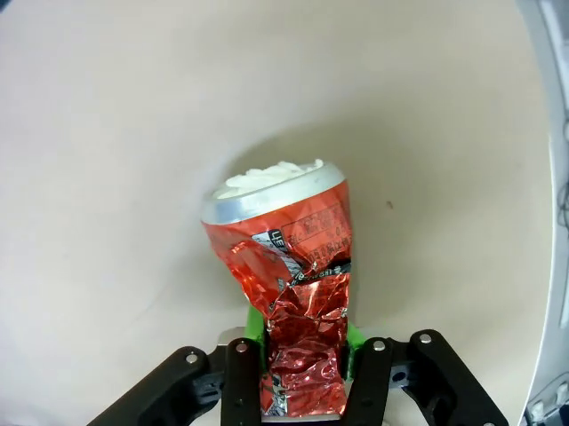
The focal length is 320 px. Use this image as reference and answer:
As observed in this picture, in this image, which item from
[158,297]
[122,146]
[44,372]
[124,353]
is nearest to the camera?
[122,146]

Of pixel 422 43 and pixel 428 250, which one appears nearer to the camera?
pixel 422 43

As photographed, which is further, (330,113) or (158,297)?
(158,297)

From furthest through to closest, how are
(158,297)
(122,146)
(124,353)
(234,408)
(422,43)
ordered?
(124,353), (158,297), (122,146), (422,43), (234,408)

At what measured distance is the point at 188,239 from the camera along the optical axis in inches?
5.69

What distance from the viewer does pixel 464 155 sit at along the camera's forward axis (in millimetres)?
125

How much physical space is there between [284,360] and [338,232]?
0.054 metres

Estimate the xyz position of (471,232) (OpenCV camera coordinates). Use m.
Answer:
(0.090, 0.007, 0.139)

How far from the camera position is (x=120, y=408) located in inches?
3.01

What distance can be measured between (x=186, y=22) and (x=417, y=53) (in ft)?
0.305

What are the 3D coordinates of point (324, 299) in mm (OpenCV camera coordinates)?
(14, 28, 112)

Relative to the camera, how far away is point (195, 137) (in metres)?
0.127

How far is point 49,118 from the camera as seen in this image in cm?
12.3

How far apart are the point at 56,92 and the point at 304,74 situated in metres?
0.116

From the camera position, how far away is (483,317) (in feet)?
0.521

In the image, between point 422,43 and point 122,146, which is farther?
point 122,146

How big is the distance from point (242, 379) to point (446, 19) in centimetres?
15.5

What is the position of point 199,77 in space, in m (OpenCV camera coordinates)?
(-0.034, -0.056, 0.117)

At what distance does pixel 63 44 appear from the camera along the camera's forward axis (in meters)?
0.110

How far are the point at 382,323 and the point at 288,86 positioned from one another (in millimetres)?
125

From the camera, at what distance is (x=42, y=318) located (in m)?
0.174

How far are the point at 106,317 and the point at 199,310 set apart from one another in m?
0.064

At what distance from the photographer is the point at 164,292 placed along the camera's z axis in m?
0.157
